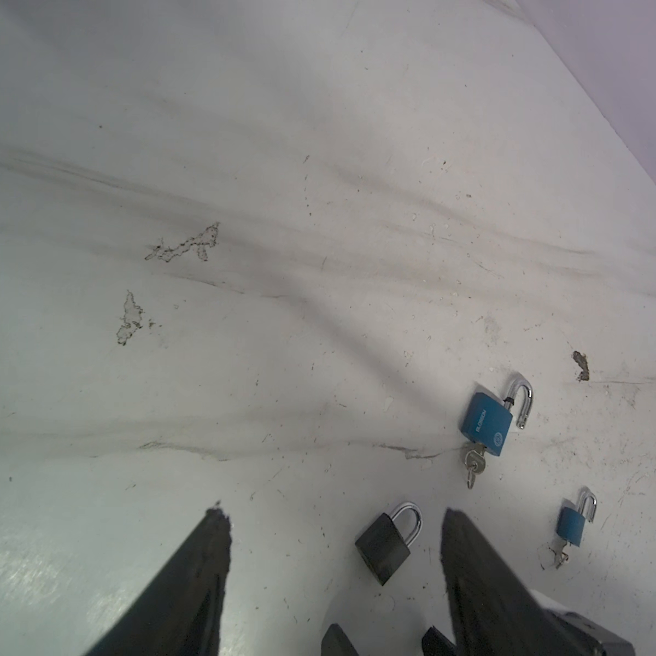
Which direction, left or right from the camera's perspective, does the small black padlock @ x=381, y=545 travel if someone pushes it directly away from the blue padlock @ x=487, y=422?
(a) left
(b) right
a

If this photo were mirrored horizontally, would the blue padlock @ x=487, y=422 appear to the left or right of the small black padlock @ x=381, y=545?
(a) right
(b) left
b

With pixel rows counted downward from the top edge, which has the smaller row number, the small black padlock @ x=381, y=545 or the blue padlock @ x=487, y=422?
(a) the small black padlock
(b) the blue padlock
b

